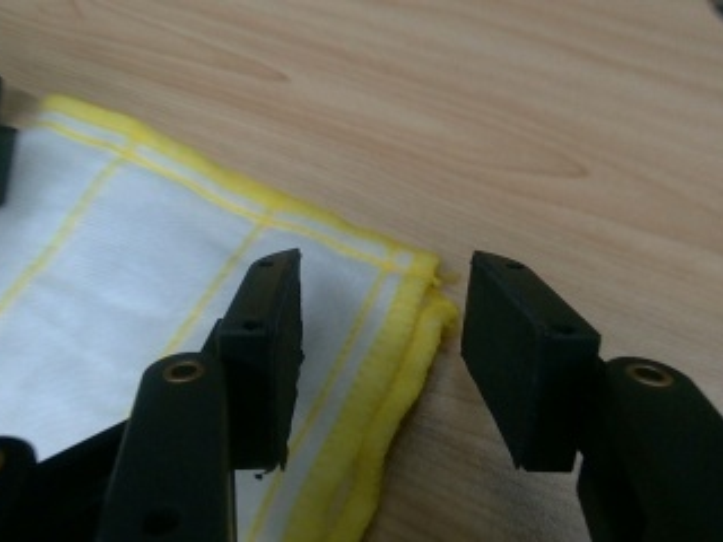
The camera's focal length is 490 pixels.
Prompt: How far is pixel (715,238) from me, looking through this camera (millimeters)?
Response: 132 mm

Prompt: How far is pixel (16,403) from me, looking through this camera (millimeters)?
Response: 90 mm

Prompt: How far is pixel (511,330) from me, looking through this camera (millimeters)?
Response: 78 mm

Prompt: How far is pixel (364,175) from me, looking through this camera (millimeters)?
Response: 144 mm

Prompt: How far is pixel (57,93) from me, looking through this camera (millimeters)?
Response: 163 mm

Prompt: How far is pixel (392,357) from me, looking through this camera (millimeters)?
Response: 112 mm

